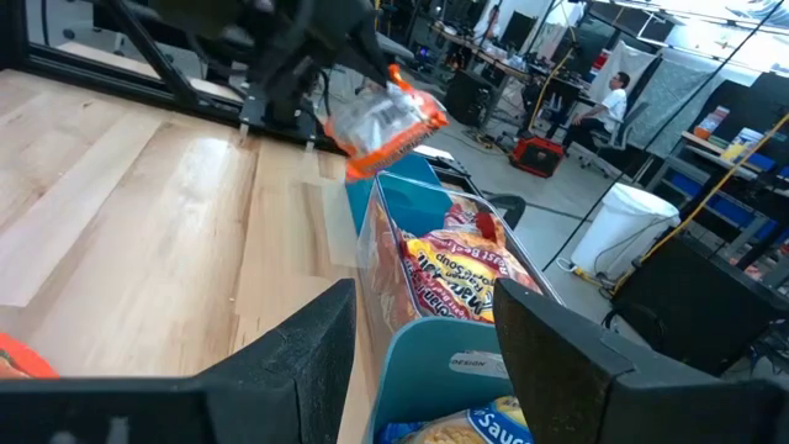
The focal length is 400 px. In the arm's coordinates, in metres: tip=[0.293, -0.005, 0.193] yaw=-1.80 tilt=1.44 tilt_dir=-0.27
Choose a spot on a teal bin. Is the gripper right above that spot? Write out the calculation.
Teal bin: pixel (425, 392)
Going straight down, the gripper lands: below the picture
Gap right in the picture ≈ 0.069 m
Gap up in the picture ≈ 0.099 m
Picture right, in the arm's axes = (cos(yaw), sin(yaw)) = (cos(-1.80), sin(-1.80)) = (-0.227, -0.974)
Picture up, in the arm's axes = (-sin(yaw), cos(yaw)) = (0.974, -0.227)
Move = gap right × picture right + gap up × picture up = 0.069 × (-0.227, -0.974) + 0.099 × (0.974, -0.227) = (0.081, -0.090) m
Goal = tip + move = (0.293, -0.005) + (0.081, -0.090) = (0.374, -0.095) m
Distance to move = √(0.081² + (-0.090)²) = 0.121 m
Lined up (within 0.02 m)? 0.121 ≥ 0.02, so no
